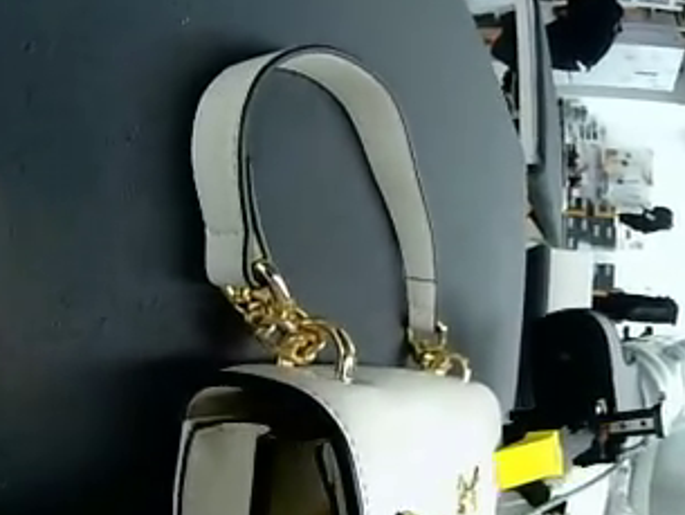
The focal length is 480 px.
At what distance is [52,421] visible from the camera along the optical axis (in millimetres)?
79

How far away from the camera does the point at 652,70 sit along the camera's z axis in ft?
11.337

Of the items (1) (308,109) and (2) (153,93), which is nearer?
(2) (153,93)

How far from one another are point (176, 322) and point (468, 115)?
347mm

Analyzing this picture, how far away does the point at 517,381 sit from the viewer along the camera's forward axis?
2.429 feet

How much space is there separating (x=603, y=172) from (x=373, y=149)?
472.4 cm

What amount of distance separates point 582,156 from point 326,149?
15.653ft

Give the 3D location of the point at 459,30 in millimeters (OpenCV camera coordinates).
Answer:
(97, -203, 376)

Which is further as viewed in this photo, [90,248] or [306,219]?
[306,219]

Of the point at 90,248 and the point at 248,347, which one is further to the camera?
the point at 248,347

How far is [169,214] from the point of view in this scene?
11.2cm

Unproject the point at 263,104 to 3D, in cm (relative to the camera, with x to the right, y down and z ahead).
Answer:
(-2.4, -4.8, 14.2)

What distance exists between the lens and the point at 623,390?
30.4 centimetres

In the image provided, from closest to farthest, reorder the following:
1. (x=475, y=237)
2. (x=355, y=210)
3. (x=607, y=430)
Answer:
(x=355, y=210), (x=607, y=430), (x=475, y=237)

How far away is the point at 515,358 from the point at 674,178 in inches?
177.13

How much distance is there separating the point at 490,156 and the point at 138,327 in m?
0.453

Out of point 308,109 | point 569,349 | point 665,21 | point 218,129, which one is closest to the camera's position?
point 218,129

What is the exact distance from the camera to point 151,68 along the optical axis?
0.341 ft

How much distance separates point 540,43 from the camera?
56.51 inches

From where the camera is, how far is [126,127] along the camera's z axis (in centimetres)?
9.9

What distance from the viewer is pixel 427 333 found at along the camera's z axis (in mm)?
260

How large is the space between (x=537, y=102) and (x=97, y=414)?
61.83 inches

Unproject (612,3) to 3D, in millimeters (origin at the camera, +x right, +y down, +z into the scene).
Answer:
(1653, -1733, 2391)
